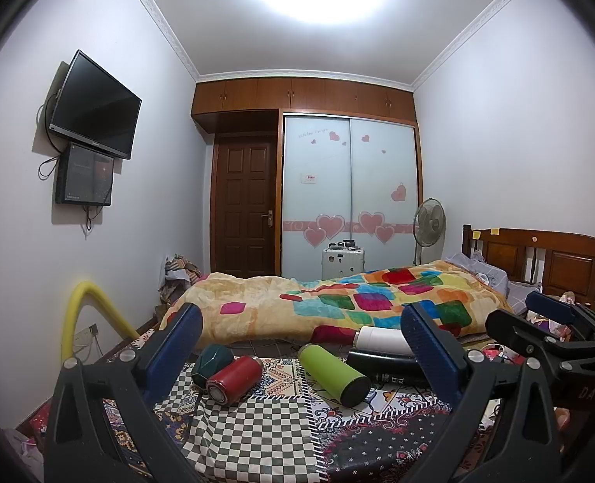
Query: Find the distance between the colourful blanket at 341,301 and the camera. Measure in metres.
Result: 0.94
Query: Distance of the patterned table at 248,437 from the lens in metres?
Result: 0.26
Query: Am I right that the surface at 246,252 is closer to the camera than the surface at 260,89, or not? (Y/N)
Result: N
Query: So how far away from us is the surface at 461,90 in this picture in metres?
Result: 1.36
